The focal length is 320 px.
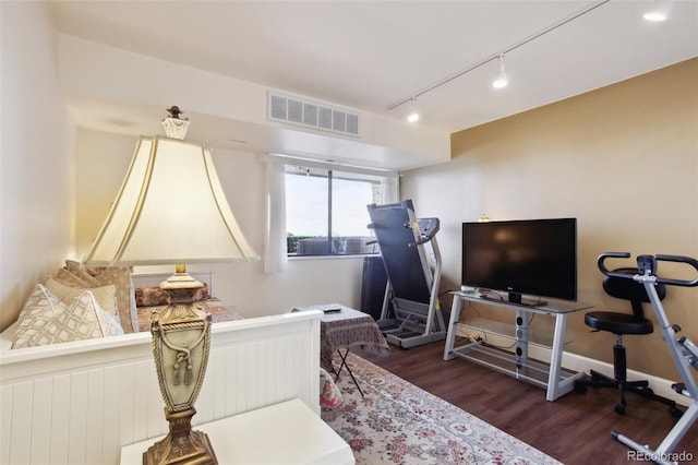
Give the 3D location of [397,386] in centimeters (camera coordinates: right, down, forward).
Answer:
(41, 129, 269)

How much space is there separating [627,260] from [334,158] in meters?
3.21

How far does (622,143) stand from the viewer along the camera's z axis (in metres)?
2.78

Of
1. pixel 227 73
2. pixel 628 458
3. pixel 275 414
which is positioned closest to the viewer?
pixel 275 414

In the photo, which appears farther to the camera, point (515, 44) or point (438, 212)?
point (438, 212)

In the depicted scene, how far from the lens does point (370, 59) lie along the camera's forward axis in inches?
96.8

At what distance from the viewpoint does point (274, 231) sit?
3939 mm

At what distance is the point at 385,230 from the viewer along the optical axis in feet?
13.1

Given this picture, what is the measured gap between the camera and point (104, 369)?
1.02m

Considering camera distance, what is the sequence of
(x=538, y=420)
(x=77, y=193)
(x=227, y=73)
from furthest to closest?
(x=77, y=193)
(x=227, y=73)
(x=538, y=420)

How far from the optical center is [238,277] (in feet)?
12.5

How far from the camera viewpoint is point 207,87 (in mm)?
2629

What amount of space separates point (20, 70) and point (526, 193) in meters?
3.92

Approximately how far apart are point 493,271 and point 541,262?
455 mm

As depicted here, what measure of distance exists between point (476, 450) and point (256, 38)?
118 inches

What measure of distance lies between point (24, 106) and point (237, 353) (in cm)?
148

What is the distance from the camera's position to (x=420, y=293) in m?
3.92

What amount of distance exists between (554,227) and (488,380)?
1.45 metres

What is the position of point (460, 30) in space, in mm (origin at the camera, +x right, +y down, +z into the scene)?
(735, -1330, 2109)

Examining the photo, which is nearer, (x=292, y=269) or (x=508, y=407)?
(x=508, y=407)

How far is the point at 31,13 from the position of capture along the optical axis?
5.03 feet

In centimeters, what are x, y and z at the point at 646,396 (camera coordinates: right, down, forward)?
(233, 129, 252)

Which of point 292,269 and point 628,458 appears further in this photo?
point 292,269
